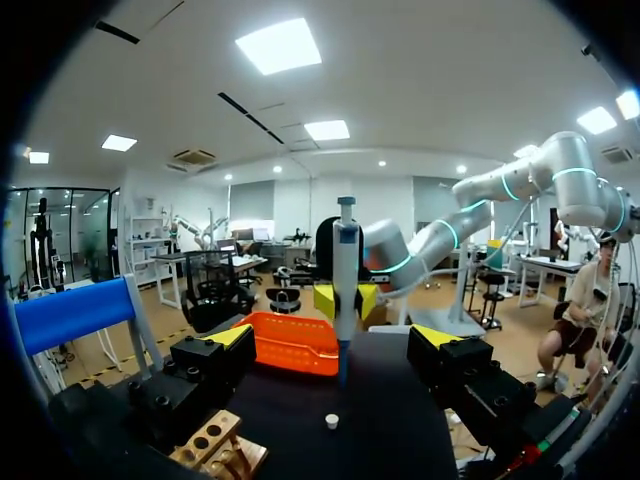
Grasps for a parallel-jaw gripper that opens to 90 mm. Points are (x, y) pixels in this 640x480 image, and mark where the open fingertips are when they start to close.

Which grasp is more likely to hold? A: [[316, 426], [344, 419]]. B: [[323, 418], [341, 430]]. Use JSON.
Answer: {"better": "A", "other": "blocked"}

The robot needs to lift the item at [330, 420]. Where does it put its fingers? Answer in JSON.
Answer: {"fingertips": [[320, 423], [343, 424]]}

